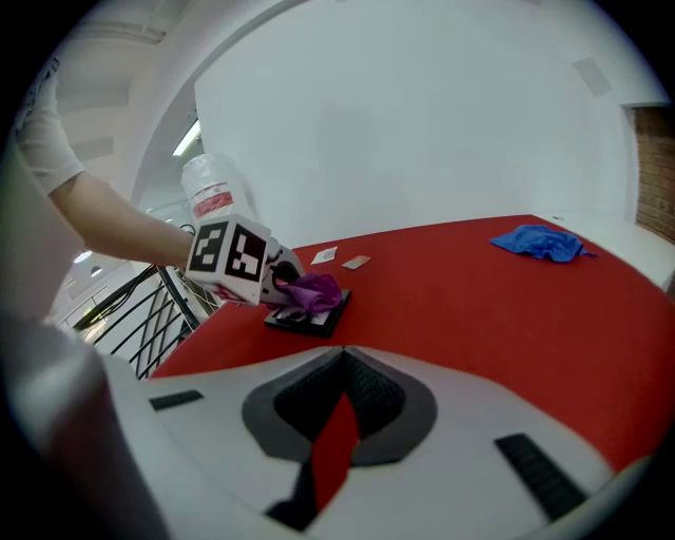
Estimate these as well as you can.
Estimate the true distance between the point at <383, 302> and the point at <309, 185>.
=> 621 mm
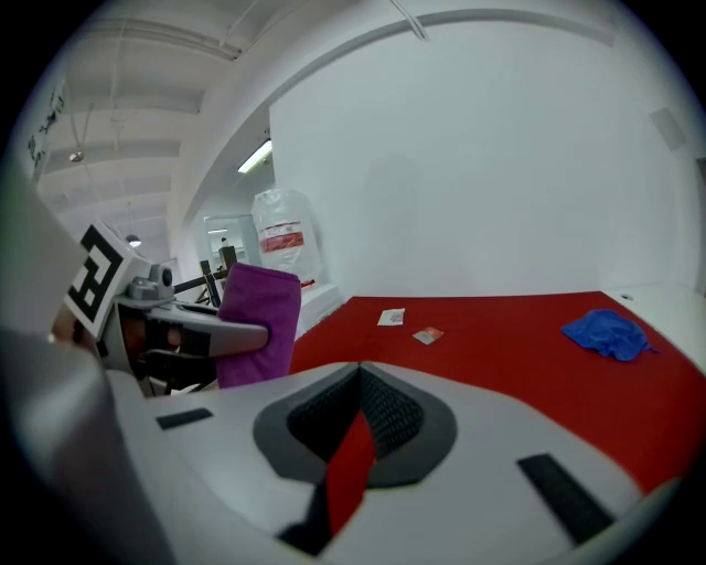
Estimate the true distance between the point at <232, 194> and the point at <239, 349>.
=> 5015 mm
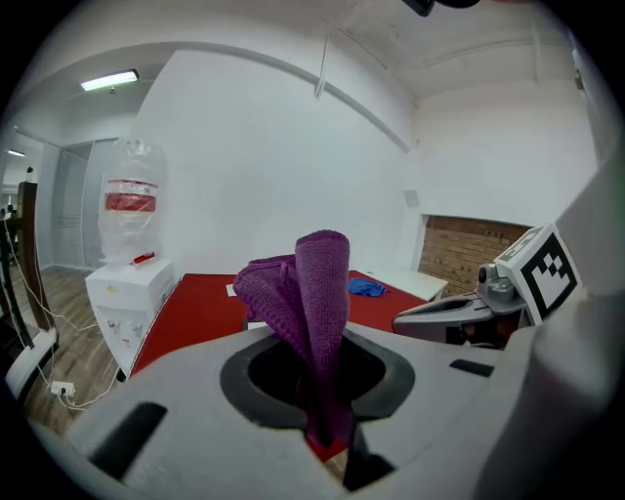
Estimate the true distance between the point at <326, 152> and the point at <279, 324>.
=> 1083 mm
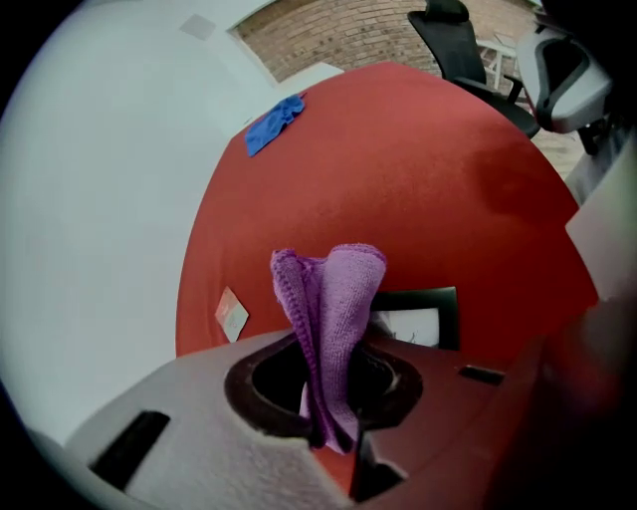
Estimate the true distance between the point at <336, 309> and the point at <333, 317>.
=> 5 mm
